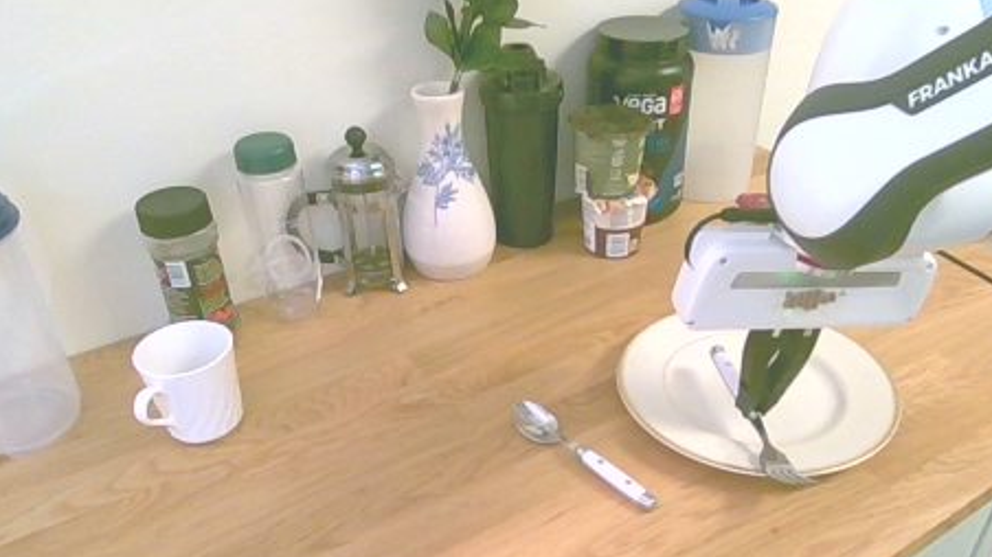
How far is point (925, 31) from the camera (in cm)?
50.0
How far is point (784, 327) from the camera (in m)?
0.66
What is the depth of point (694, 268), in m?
0.62
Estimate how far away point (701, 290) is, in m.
0.62
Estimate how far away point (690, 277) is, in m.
0.62
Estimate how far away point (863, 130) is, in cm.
43.1
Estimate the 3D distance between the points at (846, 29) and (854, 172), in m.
0.14
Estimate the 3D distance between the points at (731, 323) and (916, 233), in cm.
21.0
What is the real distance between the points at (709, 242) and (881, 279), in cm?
14.3
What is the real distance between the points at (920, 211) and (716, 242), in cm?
19.2
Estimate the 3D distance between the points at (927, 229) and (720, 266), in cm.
17.8
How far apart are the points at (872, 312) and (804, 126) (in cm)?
24.9
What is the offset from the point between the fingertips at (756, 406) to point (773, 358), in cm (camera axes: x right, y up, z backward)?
0.1, 4.1, 4.8
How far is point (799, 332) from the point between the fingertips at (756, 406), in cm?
8.9
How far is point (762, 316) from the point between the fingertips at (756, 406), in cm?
11.4
